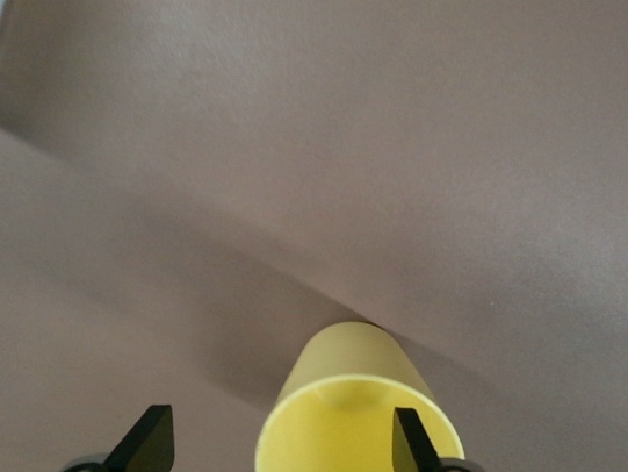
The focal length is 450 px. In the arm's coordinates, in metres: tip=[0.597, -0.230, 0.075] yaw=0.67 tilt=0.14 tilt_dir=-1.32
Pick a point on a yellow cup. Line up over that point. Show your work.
Yellow cup: at (323, 456)
Going straight down, the gripper lands at: (285, 424)
Gap right in the image ≈ 0.013 m
Gap up in the image ≈ -0.036 m
Image right, in the arm's axes = (cos(yaw), sin(yaw)) = (cos(0.67), sin(0.67)) = (0.784, 0.621)
Image up, in the arm's axes = (-sin(yaw), cos(yaw)) = (-0.621, 0.784)
Move = gap right · image right + gap up · image up = 0.013 · (0.784, 0.621) + (-0.036) · (-0.621, 0.784) = (0.033, -0.020) m
Target = tip + move = (0.597, -0.230) + (0.033, -0.020) = (0.630, -0.250) m
Distance to move = √(0.033² + (-0.020)²) = 0.039 m
Lined up before the move (within 0.02 m)? 0.039 ≥ 0.02, so no
